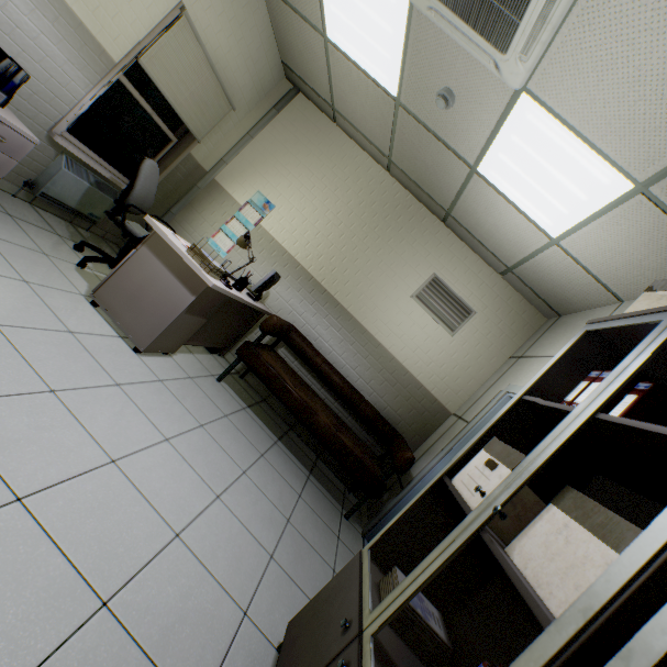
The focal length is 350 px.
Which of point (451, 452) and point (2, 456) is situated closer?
point (2, 456)

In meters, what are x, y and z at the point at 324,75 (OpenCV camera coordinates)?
(-0.10, -2.98, 4.08)

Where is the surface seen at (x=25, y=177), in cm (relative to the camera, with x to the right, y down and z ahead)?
(-297, -151, 346)

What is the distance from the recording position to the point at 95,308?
2.98 meters

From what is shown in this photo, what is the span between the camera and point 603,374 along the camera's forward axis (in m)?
1.60

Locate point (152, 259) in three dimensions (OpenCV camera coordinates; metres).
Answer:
(-1.50, -0.61, 2.94)

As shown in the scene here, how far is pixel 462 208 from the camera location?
156 inches

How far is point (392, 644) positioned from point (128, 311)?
284 centimetres

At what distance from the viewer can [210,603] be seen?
1.61 metres

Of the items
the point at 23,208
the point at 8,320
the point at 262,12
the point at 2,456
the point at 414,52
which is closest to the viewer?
the point at 2,456

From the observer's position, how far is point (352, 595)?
57.2 inches

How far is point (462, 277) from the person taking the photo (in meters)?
4.52

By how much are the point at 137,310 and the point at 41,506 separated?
1.83 meters

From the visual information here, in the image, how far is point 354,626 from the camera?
126 centimetres

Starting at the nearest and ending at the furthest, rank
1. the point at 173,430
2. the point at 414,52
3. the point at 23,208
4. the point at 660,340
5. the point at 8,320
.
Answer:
1. the point at 660,340
2. the point at 8,320
3. the point at 173,430
4. the point at 414,52
5. the point at 23,208

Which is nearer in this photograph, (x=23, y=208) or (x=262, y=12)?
(x=23, y=208)

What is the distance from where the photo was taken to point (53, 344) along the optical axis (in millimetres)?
2188

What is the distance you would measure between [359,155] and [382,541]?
4.58 m

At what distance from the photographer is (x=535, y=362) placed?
359 cm

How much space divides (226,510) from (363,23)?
3926 mm

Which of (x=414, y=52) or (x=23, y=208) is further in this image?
(x=23, y=208)

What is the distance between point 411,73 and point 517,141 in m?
1.09

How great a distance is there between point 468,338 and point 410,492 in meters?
2.03
